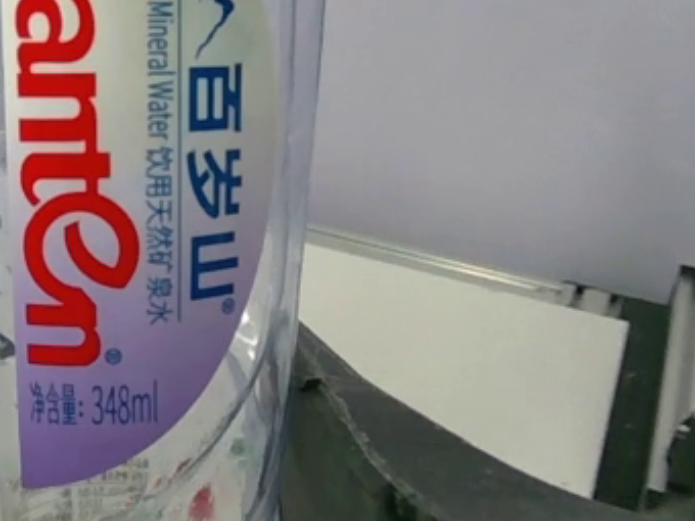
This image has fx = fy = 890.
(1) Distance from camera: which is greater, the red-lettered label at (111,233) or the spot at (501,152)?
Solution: The spot at (501,152)
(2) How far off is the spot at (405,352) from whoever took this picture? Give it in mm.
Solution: 797 mm
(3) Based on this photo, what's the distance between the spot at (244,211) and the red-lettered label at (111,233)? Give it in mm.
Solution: 14 mm
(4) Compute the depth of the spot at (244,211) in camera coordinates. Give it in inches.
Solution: 3.5 in
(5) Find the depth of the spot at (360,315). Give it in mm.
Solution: 831 mm
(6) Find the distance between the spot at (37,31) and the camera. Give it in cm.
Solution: 7.5 cm
